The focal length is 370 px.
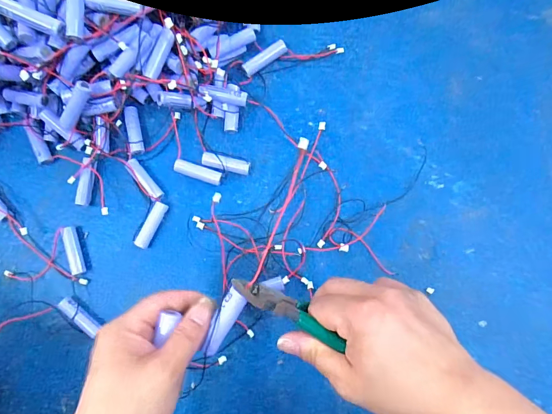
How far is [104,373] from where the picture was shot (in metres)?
0.199

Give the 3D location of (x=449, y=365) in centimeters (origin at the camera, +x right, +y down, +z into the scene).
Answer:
(9.5, 8.7, 20.7)

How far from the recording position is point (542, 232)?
37.8cm

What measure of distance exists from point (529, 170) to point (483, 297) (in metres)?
0.137

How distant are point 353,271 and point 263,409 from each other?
6.50 inches

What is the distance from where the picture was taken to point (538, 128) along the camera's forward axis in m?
0.391

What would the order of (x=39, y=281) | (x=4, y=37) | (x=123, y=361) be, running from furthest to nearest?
(x=39, y=281)
(x=4, y=37)
(x=123, y=361)

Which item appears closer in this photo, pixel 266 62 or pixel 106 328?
pixel 106 328

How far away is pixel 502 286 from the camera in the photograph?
1.236 ft

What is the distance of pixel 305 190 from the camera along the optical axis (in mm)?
374

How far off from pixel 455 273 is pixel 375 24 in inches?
10.65

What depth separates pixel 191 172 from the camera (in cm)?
37.0

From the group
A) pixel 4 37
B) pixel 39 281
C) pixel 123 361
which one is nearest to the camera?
pixel 123 361

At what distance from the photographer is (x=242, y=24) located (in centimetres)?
38.4

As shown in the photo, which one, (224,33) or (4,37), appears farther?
(224,33)

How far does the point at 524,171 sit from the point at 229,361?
1.165 ft

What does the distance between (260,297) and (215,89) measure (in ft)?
0.760

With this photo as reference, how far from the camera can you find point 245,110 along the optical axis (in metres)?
0.382

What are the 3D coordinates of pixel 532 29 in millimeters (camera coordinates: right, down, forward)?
(271, -188, 401)

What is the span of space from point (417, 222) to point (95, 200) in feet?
1.084

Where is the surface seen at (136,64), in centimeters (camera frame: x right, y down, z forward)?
(-13.1, -13.3, 33.6)

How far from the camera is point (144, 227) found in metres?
0.363

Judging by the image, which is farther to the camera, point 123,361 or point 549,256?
point 549,256
